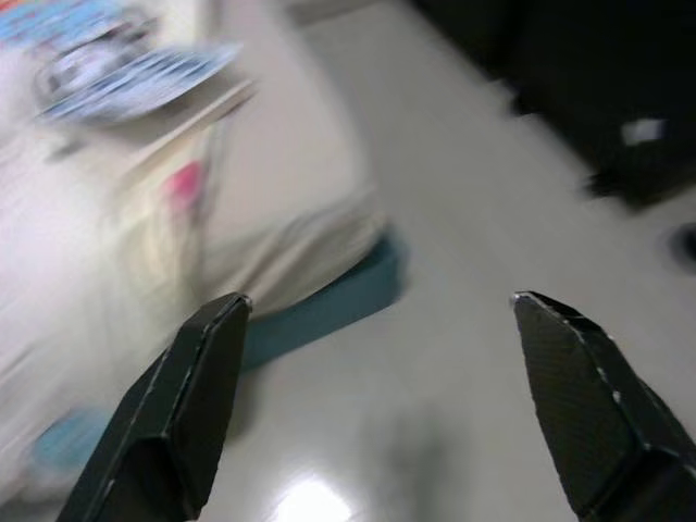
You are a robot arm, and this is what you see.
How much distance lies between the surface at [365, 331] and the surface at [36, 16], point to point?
Around 0.657 m
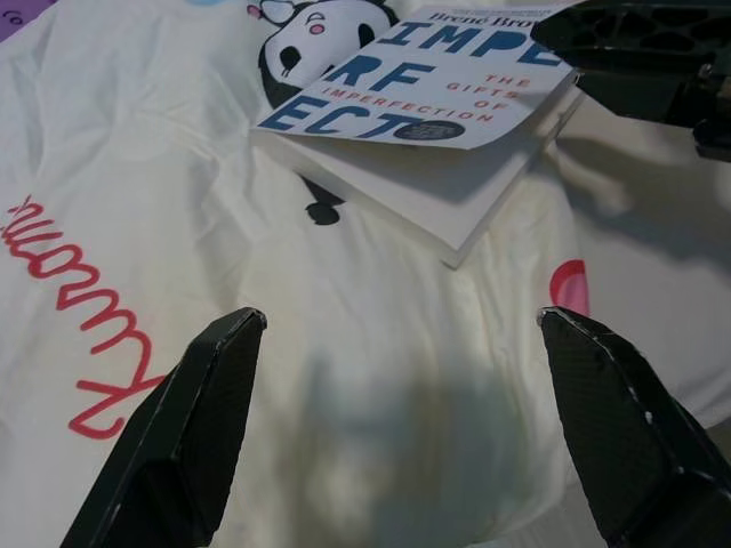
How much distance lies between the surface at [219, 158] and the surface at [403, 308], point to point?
Around 0.136 m
